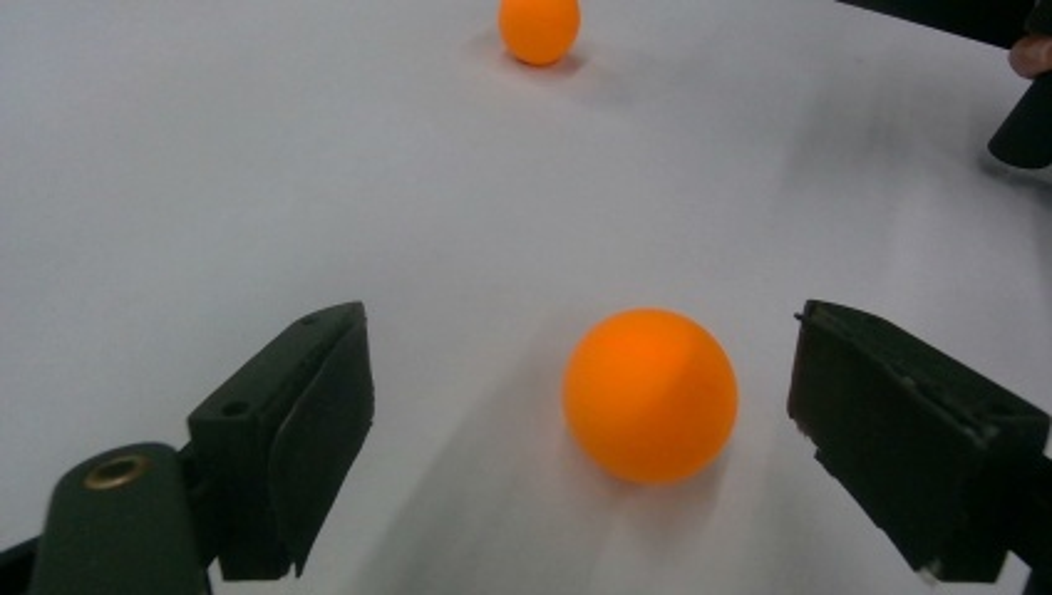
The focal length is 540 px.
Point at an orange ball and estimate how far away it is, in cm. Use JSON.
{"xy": [648, 385], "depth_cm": 11.2}
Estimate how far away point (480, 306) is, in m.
0.167
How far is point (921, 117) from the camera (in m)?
0.271
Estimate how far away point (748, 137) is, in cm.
24.4
